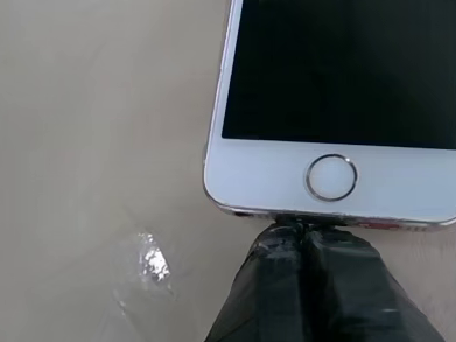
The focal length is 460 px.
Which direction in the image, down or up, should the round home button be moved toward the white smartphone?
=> Up.
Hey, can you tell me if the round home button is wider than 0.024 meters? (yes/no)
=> No.
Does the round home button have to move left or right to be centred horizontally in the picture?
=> Left.
